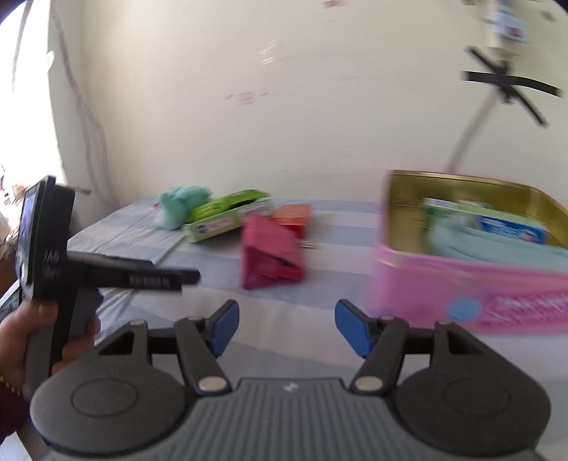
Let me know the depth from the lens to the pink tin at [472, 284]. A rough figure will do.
Around 16 centimetres.

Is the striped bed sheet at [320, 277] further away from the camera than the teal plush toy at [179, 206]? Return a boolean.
False

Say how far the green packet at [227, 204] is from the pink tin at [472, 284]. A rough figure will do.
Around 33 centimetres.

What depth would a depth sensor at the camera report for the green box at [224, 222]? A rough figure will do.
Around 35 centimetres.

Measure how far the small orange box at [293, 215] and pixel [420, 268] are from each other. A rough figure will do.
Around 25 centimetres.

